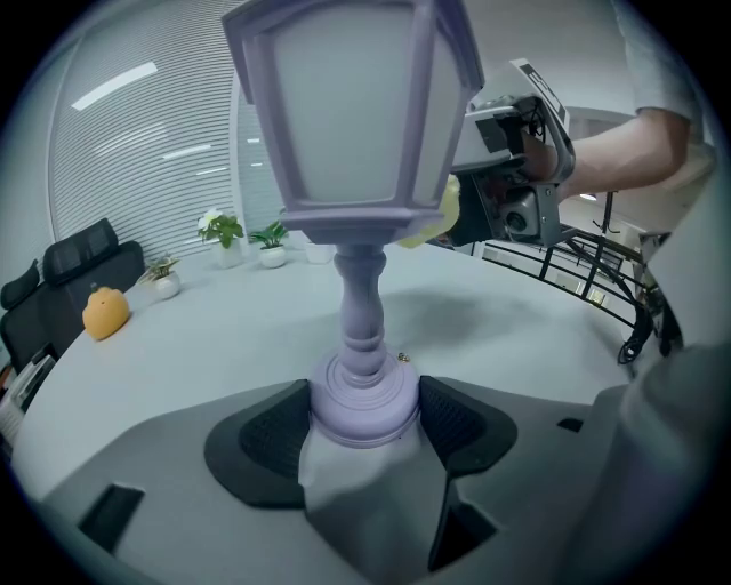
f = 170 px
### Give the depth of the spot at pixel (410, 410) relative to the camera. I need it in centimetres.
About 8.7 cm

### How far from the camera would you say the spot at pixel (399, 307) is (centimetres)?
About 20.8 cm

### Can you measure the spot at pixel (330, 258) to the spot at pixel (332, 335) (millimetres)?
About 261 mm

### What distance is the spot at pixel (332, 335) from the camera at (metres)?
About 0.164 m

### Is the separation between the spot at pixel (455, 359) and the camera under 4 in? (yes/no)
No

